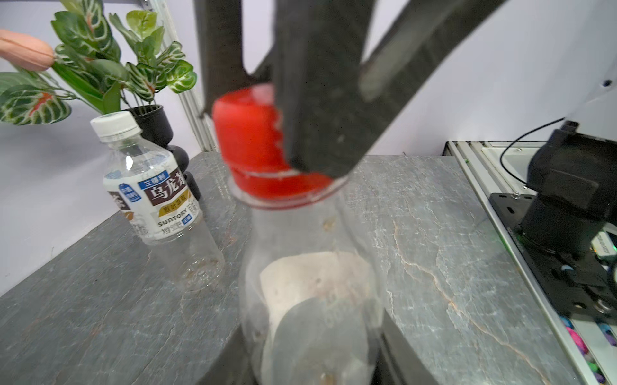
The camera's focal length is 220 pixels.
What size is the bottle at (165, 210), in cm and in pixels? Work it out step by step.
Actual span ~ 20.9 cm
Opposite edges: (101, 115), (212, 279)
Span in pixels = sqrt((212 - 101)**2 + (279 - 115)**2) = 198 px
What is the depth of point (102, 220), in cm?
46.9
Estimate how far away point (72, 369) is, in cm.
23.2
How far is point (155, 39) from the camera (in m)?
0.311
